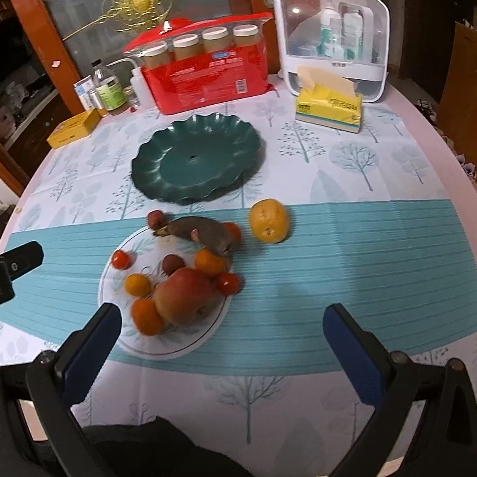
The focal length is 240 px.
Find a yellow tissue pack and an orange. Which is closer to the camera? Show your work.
Yellow tissue pack: pixel (321, 105), depth: about 39.3 cm
Orange: pixel (268, 220), depth: about 28.4 cm
Depths: 28.4 < 39.3
Answer: orange
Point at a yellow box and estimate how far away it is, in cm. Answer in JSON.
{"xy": [81, 125], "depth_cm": 58.9}
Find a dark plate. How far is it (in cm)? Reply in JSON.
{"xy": [198, 155], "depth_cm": 43.1}
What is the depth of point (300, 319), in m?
0.258
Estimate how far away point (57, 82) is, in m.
0.597
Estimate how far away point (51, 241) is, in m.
0.409
